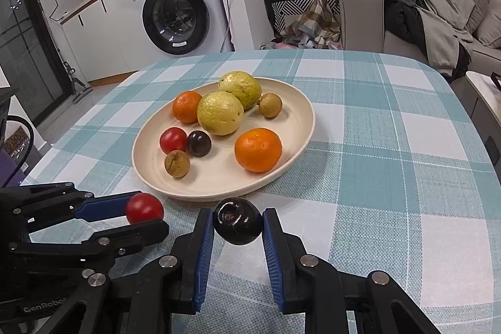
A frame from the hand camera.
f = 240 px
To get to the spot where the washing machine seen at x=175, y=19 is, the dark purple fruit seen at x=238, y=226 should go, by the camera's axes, 43 cm left, 102 cm up and 132 cm forward.
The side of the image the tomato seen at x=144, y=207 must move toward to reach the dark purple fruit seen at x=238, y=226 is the right.
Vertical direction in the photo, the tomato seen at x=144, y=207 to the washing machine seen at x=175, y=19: up.
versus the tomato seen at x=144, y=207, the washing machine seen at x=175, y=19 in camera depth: farther
